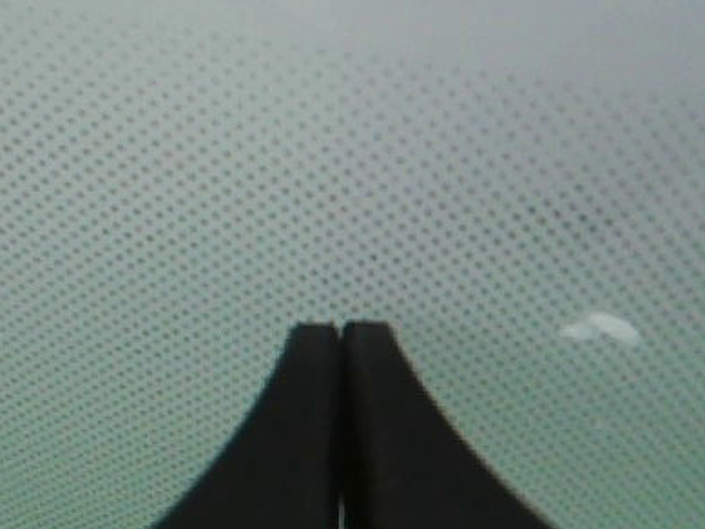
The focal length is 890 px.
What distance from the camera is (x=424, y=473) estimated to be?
8.4 cm

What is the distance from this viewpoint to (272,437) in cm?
9.0

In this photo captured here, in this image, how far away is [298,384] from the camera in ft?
0.328

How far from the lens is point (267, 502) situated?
0.259 feet
